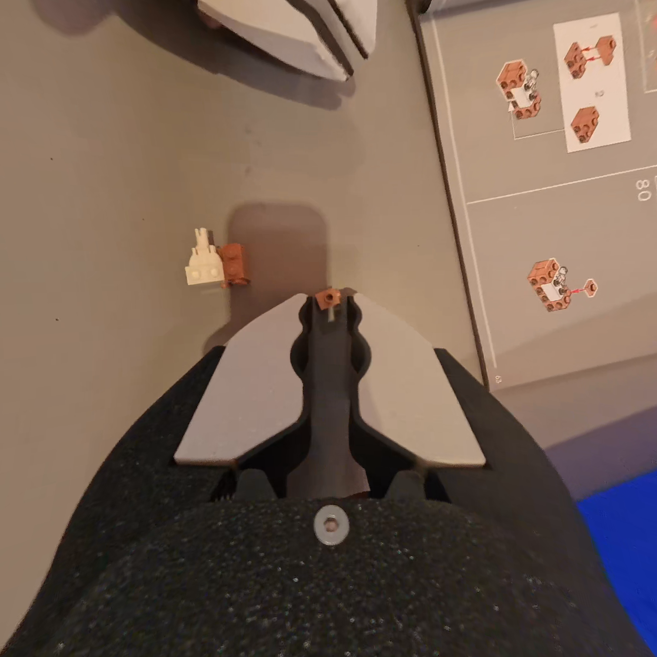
Tell me the distance between the point at (88, 217) and the point at (282, 359). (in inches)
Answer:
roughly 5.0 in
What is the Euclidean distance between the point at (593, 94) and the point at (516, 490), in inches?
Answer:
roughly 7.5 in
Is the point at (593, 94) in front of the point at (282, 359), as seen from the camera?
Answer:
no
Please tell me the depth of the point at (516, 490) as seen from the camera. (in inches)
Answer:
roughly 2.3 in
distance camera the point at (66, 173)
(in inches)
Answer:
roughly 5.5 in
Distance between the point at (66, 173) and the point at (162, 125) please
(in inches)
Answer:
roughly 2.0 in
